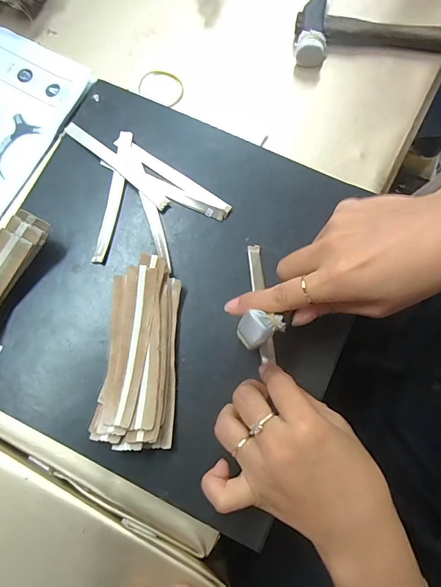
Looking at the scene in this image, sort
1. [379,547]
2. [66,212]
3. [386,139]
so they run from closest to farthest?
1. [379,547]
2. [66,212]
3. [386,139]

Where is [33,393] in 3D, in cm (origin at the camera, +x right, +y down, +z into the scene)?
(-14.8, 7.9, 30.7)

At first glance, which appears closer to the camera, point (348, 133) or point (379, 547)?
point (379, 547)

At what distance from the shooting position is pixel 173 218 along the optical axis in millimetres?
342

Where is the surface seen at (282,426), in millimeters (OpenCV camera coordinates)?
(39, 83, 243)

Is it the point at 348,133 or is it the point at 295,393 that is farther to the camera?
the point at 348,133

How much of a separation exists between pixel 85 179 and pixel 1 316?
0.452ft

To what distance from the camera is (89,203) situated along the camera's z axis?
0.344m

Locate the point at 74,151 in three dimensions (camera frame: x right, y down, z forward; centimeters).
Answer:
(-13.3, -12.9, 35.3)

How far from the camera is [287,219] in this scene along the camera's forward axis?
343 mm

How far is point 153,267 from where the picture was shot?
1.019ft

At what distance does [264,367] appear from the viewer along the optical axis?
0.306 meters

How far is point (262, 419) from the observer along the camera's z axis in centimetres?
24.4

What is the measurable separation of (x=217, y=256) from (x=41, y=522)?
9.98 inches

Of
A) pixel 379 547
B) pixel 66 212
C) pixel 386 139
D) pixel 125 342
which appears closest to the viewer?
pixel 379 547

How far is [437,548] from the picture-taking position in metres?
0.321

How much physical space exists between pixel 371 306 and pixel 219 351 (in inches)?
4.85

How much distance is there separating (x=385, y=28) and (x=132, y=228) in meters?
0.322

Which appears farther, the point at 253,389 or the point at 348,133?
the point at 348,133

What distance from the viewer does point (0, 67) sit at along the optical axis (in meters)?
0.394

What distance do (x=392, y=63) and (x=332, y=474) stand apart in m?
0.403

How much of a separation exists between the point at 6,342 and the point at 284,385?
8.87 inches

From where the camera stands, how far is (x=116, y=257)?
0.334m
